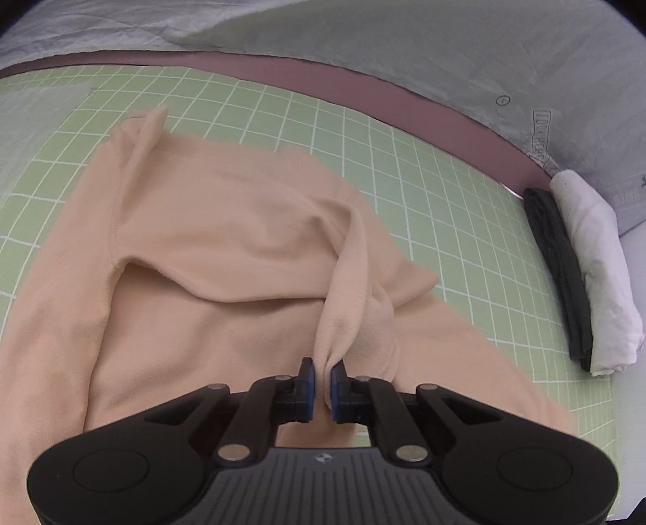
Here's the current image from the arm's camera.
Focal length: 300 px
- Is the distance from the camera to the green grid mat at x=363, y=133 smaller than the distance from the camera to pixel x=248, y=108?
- No.
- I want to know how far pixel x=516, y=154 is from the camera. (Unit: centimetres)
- 43.4 centimetres.
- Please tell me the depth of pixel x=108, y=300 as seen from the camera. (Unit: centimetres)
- 15.9 centimetres.
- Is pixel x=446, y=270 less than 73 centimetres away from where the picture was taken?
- Yes.
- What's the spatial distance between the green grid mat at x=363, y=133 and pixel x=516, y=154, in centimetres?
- 31.8 centimetres.
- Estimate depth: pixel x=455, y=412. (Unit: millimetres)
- 81 millimetres.
